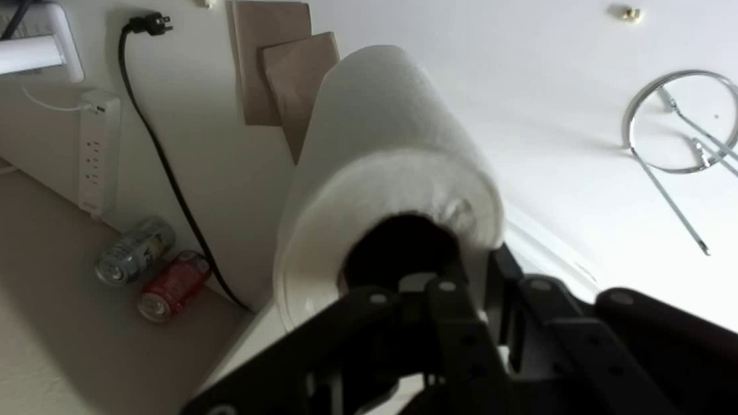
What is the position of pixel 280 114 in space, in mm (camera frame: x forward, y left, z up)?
(687, 124, 130)

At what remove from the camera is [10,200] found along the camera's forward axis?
76.2 cm

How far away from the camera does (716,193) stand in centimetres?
60.1

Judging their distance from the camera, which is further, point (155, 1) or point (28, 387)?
point (155, 1)

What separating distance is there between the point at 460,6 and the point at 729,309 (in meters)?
0.547

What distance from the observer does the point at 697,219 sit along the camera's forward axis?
2.035 ft

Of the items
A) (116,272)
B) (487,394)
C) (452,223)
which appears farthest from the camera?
(116,272)

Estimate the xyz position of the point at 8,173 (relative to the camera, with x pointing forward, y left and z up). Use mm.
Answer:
(800, 583, 54)

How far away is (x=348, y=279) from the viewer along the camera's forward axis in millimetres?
159

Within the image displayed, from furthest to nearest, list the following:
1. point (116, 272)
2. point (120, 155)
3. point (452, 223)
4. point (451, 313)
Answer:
point (120, 155) → point (116, 272) → point (452, 223) → point (451, 313)

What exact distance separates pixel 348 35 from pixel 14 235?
0.568 meters

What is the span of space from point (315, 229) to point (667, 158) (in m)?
0.591

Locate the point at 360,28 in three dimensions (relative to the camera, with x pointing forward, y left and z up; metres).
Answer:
(0.613, 0.011, 0.224)

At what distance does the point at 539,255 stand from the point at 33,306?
0.670 m

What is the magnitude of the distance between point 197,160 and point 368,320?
2.288ft

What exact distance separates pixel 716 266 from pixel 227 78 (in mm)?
706

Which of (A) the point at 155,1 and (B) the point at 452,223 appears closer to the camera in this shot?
(B) the point at 452,223

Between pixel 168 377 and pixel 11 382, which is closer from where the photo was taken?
pixel 11 382

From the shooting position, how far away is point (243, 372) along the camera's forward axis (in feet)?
0.311

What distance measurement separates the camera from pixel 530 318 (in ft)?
0.375

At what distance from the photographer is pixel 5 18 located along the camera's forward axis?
0.686 metres

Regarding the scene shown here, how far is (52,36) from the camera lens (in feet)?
2.240

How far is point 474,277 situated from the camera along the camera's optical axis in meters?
0.162
